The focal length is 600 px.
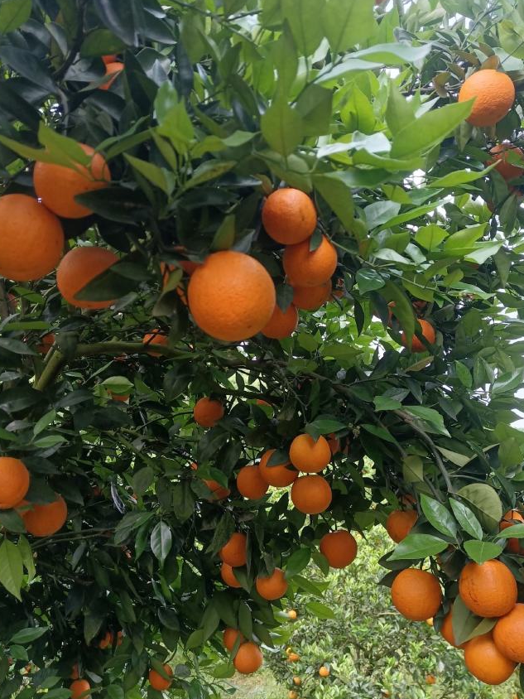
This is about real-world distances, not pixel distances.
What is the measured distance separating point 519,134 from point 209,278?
977mm

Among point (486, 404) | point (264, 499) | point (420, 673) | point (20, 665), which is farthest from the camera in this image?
point (420, 673)

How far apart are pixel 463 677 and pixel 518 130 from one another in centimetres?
363

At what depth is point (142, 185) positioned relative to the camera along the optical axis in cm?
54

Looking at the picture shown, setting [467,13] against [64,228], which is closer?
[64,228]

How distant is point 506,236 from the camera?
49.4 inches

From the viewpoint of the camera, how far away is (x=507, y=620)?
82 centimetres

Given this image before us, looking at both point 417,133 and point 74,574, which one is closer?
point 417,133

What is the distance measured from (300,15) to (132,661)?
1485mm

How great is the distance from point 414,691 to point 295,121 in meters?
3.54

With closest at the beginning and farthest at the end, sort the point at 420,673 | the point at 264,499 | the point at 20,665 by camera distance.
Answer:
the point at 264,499
the point at 20,665
the point at 420,673

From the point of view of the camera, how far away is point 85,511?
59.4 inches

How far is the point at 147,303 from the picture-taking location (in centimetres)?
94

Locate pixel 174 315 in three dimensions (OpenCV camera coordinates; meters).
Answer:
(-0.09, -0.04, 0.64)

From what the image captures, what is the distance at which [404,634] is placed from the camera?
3726 mm

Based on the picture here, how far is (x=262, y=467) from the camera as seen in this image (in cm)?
118

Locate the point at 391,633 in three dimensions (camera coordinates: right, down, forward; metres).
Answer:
(0.81, 1.77, 3.74)

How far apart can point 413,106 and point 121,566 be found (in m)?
1.31

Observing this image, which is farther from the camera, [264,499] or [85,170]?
[264,499]

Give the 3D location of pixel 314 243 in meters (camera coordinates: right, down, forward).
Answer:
(0.06, -0.12, 0.66)

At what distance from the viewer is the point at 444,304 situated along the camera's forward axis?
124 centimetres

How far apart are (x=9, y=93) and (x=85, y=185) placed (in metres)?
0.15

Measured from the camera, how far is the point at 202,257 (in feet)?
1.87
